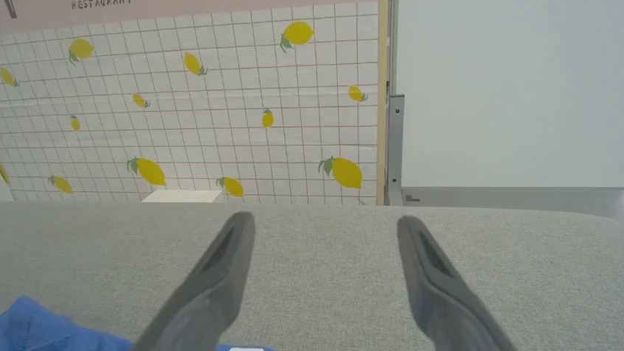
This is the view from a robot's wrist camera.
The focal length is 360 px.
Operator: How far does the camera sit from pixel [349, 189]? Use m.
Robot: 1.019 m
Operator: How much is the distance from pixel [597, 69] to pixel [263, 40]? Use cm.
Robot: 88.0 cm
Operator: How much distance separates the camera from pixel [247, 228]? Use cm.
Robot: 10.4 cm
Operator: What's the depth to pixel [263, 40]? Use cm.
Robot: 90.1 cm
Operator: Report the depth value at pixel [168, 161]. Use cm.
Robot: 108.7 cm
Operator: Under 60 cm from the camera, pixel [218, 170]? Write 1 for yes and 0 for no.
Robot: 0
